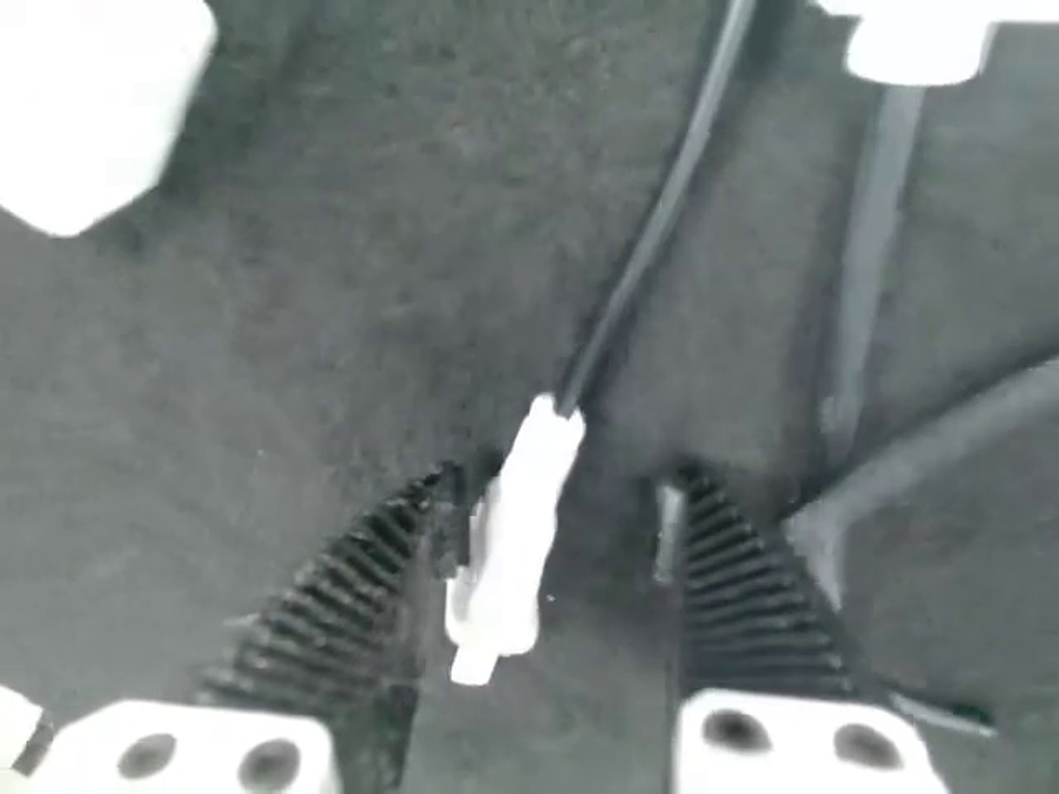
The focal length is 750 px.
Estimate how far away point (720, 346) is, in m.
0.112
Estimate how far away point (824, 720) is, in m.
0.076
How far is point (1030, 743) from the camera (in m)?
0.151
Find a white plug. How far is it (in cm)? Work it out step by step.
Position in the image: (490, 596)
Edges: (471, 532), (550, 550)
Apparent size = √((550 − 471)² + (550 − 532)²) = 81 px
Physical size ≈ 1.3 cm
Depth = focal length × physical size ÷ apparent size = 750 × 1.3 ÷ 81 = 12.0 cm
